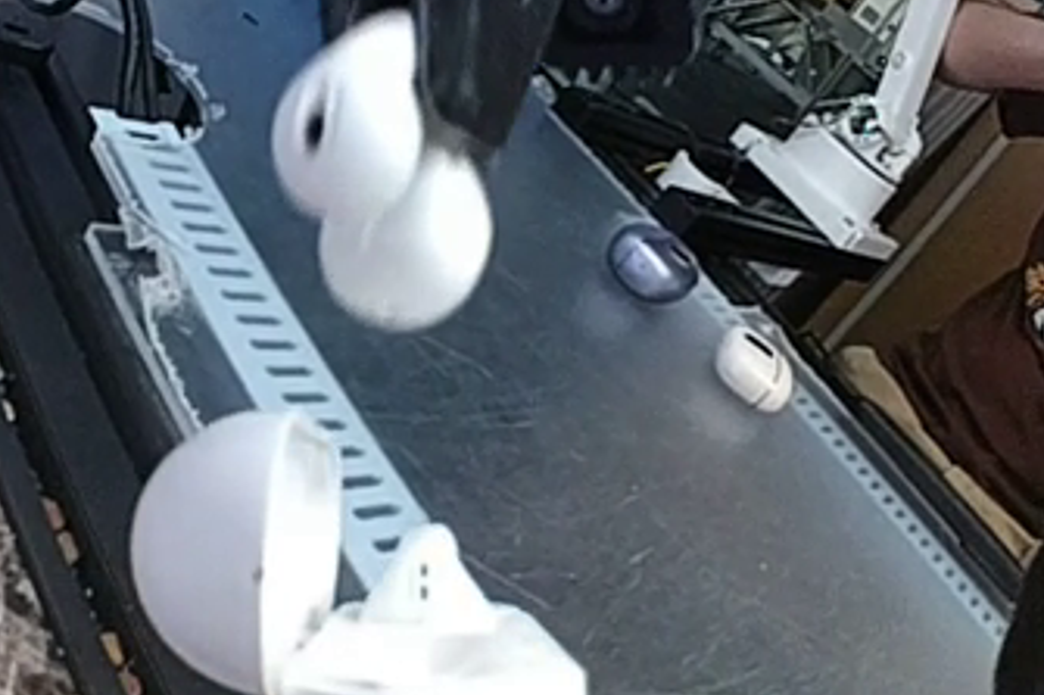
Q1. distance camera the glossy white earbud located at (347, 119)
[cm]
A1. approximately 8.8 centimeters

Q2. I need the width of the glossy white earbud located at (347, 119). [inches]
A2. approximately 0.5 inches

